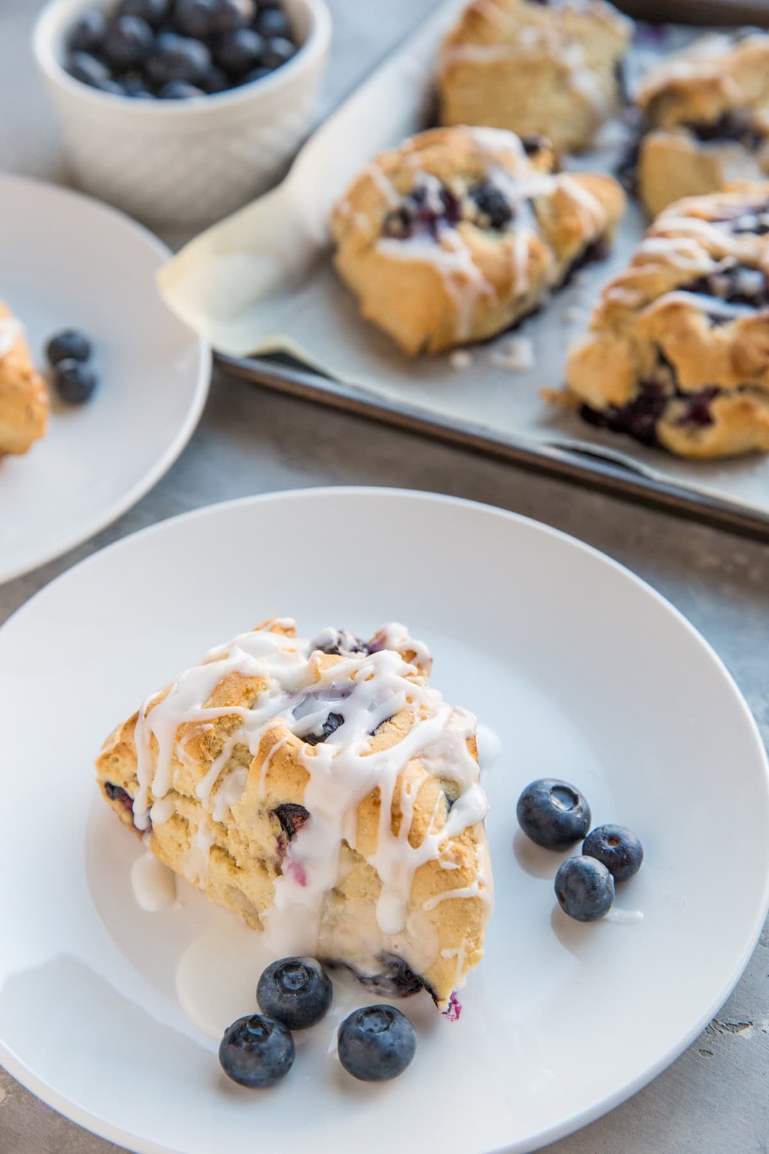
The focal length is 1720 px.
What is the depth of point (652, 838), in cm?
39.1
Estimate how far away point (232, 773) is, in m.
0.37
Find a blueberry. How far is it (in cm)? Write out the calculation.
Position in the image: (376, 1044)
Edge pixels: (341, 1063), (409, 1022)
Size in the image = √((409 - 341)² + (1063 - 1022)²) = 79 px
Actual size ≈ 1.6 cm
Depth = focal length · actual size / size in the image = 1720 · 1.6 / 79 = 34.8 cm
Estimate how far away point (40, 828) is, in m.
0.39
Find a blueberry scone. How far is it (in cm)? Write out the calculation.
Position in the image: (318, 802)
Edge pixels: (166, 688), (484, 930)
Size in the image = √((484 - 166)² + (930 - 688)²) = 400 px
Actual size ≈ 8.6 cm
Depth = focal length · actual size / size in the image = 1720 · 8.6 / 400 = 37.0 cm
